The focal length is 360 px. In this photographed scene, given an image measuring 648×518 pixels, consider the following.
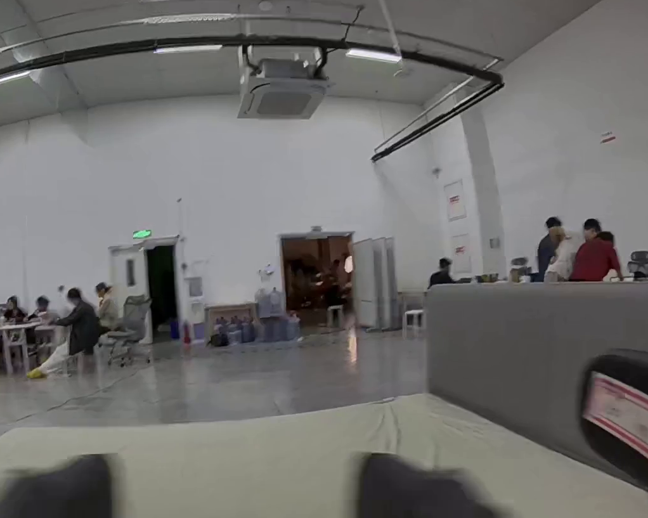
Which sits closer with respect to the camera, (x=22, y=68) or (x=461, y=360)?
(x=461, y=360)

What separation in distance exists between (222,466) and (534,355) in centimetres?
106.4

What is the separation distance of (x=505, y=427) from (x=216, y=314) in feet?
20.26

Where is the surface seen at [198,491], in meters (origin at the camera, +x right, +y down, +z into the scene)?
(-0.315, 0.642, 0.807)

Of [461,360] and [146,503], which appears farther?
[461,360]

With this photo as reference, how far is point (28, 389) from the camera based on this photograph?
3081 mm

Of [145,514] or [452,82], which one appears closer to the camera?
[145,514]

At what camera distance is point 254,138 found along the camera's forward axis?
294.45 inches

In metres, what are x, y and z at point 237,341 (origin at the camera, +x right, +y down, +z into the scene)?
(-1.566, 1.518, 6.368)

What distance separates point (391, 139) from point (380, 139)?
27.7 cm

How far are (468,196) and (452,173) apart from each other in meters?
0.77

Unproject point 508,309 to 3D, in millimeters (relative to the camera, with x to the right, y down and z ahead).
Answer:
(659, 156, 1188)

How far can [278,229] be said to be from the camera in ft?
24.45

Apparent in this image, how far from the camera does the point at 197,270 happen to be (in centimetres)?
685.8

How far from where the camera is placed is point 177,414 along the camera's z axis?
109.02 inches

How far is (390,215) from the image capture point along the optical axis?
27.094ft

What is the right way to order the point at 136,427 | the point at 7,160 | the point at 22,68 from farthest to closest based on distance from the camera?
the point at 7,160, the point at 22,68, the point at 136,427

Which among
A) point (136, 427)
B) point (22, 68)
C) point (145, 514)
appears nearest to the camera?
point (145, 514)

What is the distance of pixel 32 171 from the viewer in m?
5.84

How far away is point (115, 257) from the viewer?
20.987ft

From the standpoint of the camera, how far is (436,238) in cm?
851.0

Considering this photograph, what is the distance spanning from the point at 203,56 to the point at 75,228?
168.50 inches

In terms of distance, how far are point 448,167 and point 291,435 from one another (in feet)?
27.21
